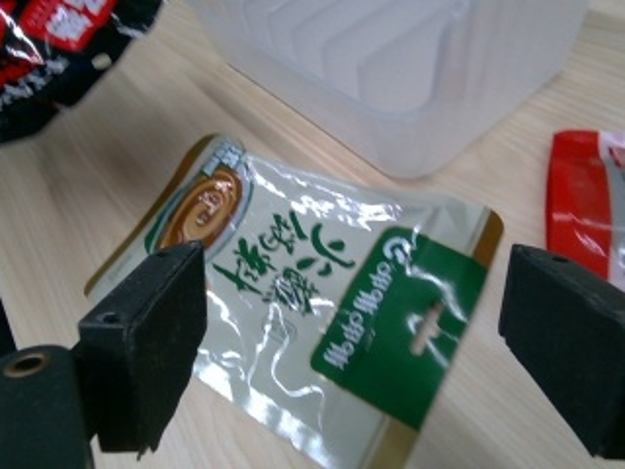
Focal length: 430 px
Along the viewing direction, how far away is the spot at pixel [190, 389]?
Estimated at 18.2 cm.
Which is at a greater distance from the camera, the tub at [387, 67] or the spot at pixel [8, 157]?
I'd go with the spot at pixel [8, 157].
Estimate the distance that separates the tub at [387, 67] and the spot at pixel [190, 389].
Around 18.1 cm.
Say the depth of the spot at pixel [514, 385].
The depth is 15.6 cm.
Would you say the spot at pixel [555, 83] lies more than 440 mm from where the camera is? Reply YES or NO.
NO
